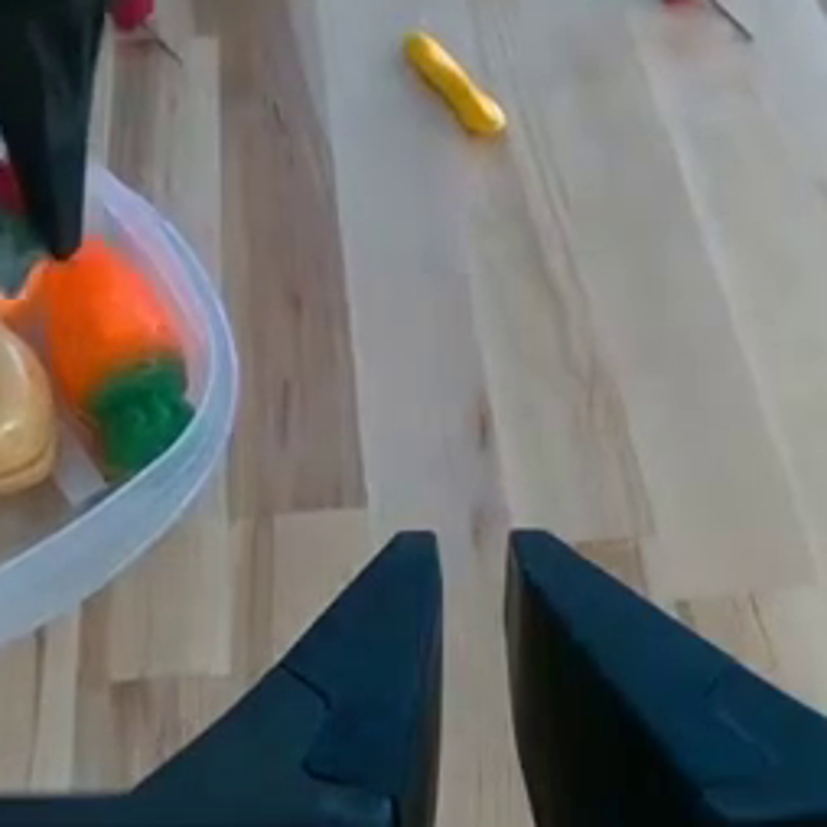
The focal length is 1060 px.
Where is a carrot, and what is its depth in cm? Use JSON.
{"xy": [115, 353], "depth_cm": 32.1}
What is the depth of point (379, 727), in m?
0.066
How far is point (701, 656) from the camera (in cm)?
7.7
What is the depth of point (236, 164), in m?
0.413
